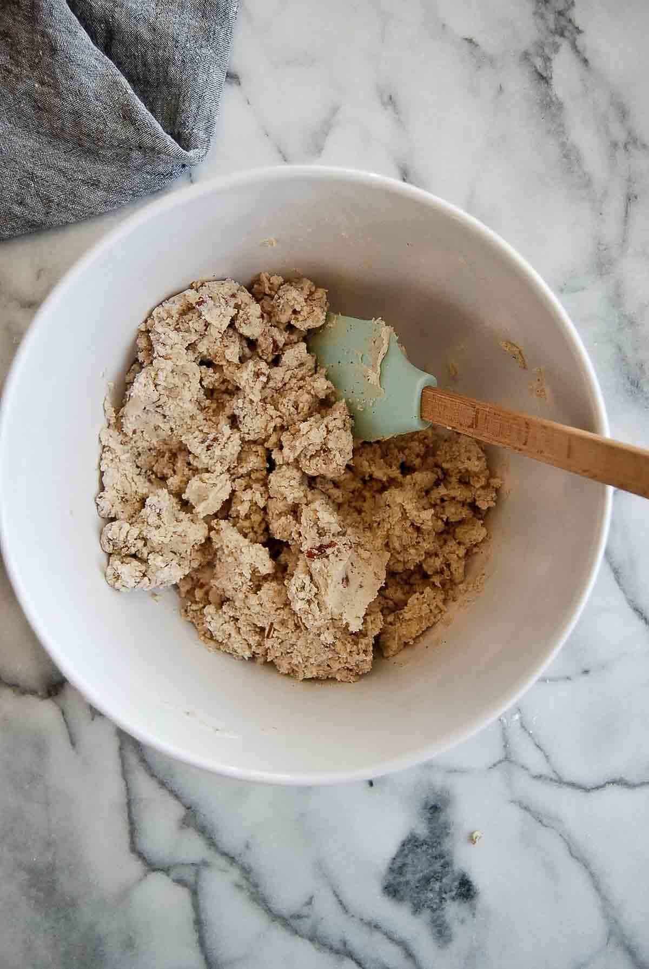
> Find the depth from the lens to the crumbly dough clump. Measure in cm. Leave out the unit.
50.1
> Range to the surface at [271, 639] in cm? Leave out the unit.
50.7
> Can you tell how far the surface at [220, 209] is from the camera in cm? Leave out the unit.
47.0
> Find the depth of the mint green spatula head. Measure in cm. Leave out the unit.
50.5
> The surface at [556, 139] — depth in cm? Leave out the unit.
55.6
